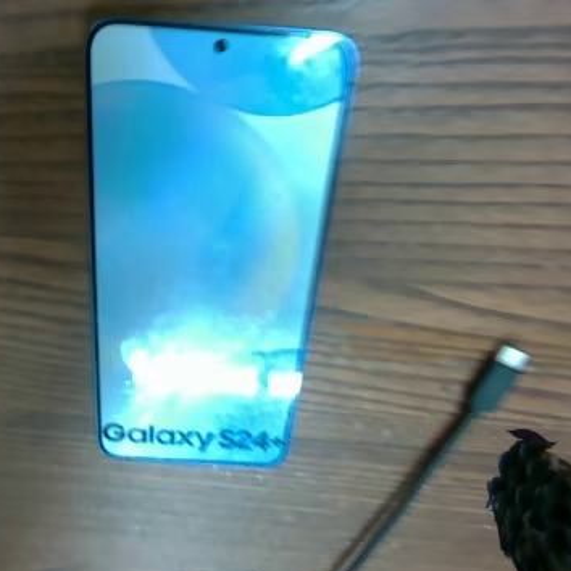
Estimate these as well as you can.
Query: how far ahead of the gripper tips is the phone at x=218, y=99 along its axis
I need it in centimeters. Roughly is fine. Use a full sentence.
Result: Measured along the approach axis, the fingertips are short of the phone by 9 cm.
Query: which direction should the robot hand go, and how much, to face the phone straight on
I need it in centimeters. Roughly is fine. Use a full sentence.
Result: You point straight at the phone after moving 0 cm to the right and 6 cm up.
